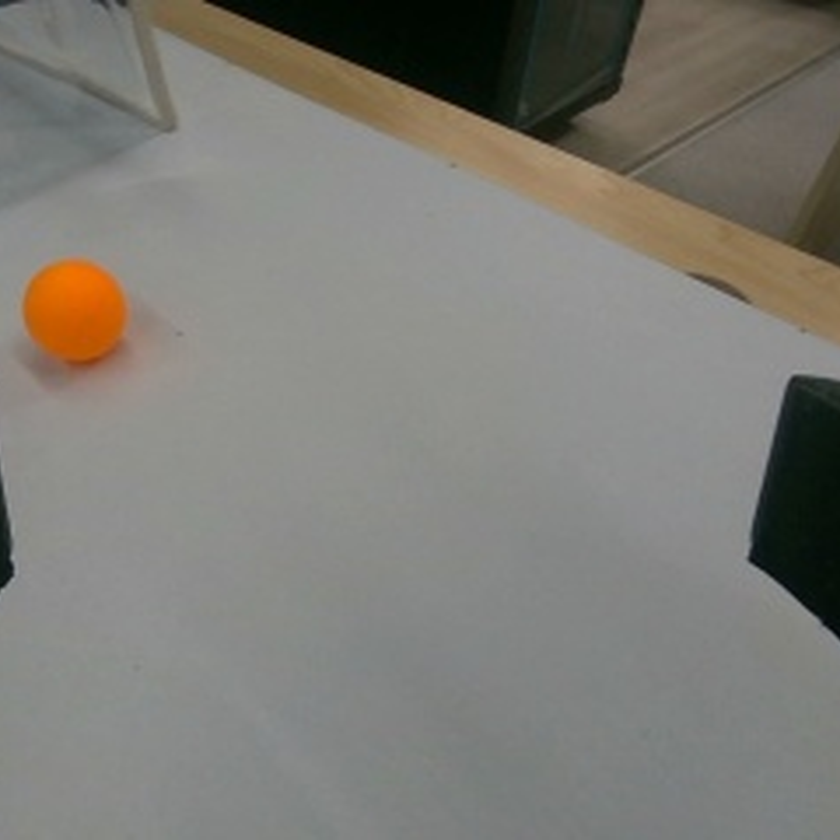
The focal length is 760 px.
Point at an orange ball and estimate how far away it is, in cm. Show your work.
Pixel: (75, 309)
Opposite edges: (75, 260), (75, 362)
Span in the image = 362 - 260 = 102 px
Real span ≈ 4.0 cm
Depth = focal length * real span / span in the image = 760 * 4.0 / 102 = 29.8 cm
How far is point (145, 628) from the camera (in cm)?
23.4
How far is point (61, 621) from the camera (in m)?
0.234
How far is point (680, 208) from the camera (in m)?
0.449
